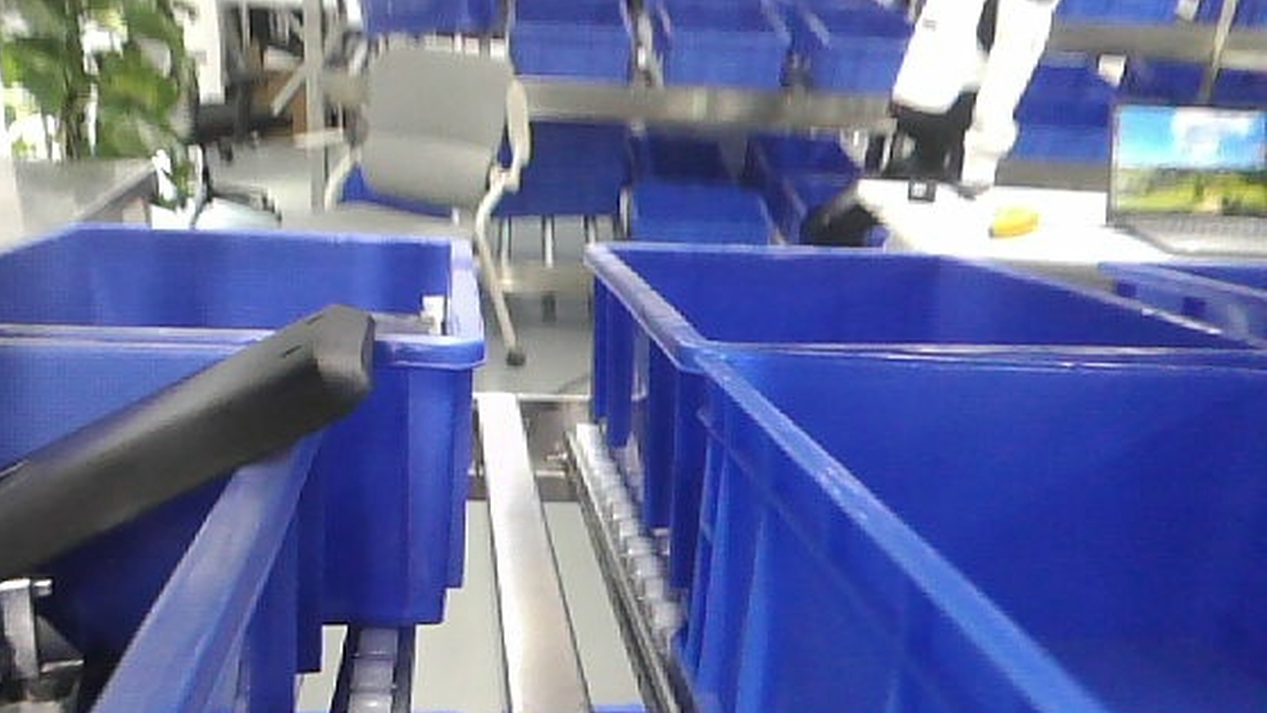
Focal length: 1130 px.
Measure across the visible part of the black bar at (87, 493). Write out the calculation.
Physical size ≈ 4.1 cm
Endpoints: (60, 439), (107, 530)
Size in pixels = sqrt((107 - 60)^2 + (530 - 439)^2) = 102 px
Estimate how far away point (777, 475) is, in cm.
43.2
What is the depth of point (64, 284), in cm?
85.7
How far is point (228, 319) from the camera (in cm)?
91.9
